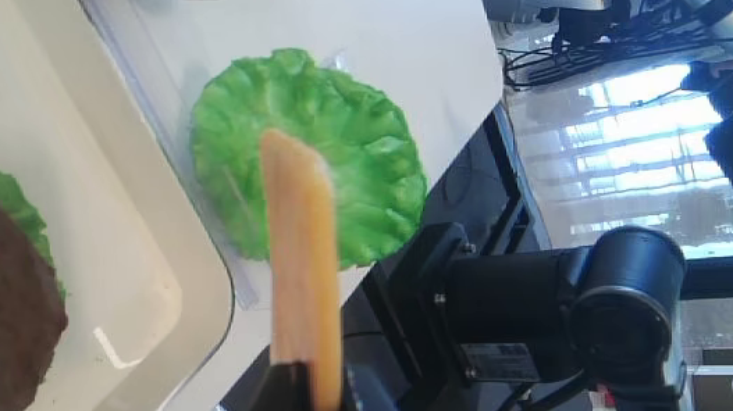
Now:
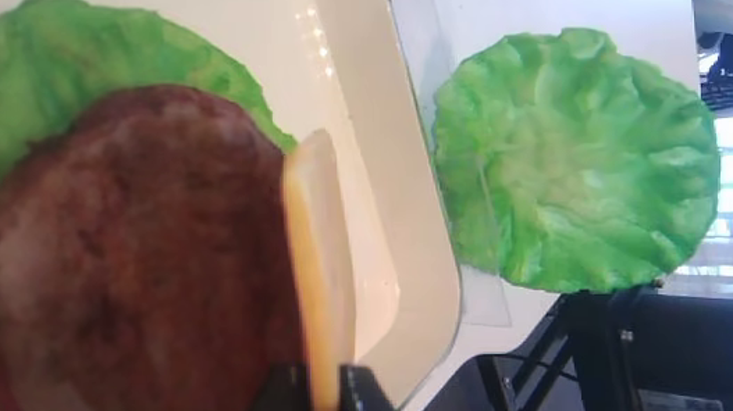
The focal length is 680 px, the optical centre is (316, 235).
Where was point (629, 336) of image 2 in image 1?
[442, 299]
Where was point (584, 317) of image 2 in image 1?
[401, 288]
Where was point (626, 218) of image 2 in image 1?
[364, 201]
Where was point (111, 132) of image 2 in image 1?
out of view
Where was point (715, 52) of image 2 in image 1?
[555, 25]
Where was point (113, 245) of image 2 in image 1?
out of view
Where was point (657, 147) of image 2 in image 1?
[368, 140]
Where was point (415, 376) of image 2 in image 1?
[193, 364]
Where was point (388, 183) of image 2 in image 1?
[148, 200]
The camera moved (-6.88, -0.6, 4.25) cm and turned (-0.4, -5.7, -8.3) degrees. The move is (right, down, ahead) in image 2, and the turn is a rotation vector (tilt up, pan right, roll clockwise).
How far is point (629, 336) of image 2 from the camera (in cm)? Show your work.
Match in image 1: (442, 299)
Lens distortion: small
Corrected for the turn = (442, 299) rotated by (0.4, 5.7, 8.3) degrees = (503, 319)
Shift in x = 503 - 629 = -126 px
Pixels from centre = 503 - 316 = 187 px
Depth = (focal length × move right - pixels from centre × move ahead) / shift = (680 × (-6.88) - 187 × 4.25) / (-126) = (-4678.4 - 794.75) / (-126) = -5473.15 / (-126) = 43.4 cm
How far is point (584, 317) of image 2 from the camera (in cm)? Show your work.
Match in image 1: (401, 288)
Lens distortion: small
Corrected for the turn = (401, 288) rotated by (0.4, 5.7, 8.3) degrees = (462, 301)
Shift in x = 462 - 584 = -122 px
Pixels from centre = 462 - 316 = 146 px
Depth = (focal length × move right - pixels from centre × move ahead) / shift = (680 × (-6.88) - 146 × 4.25) / (-122) = (-4678.4 - 620.5) / (-122) = -5298.9 / (-122) = 43.4 cm
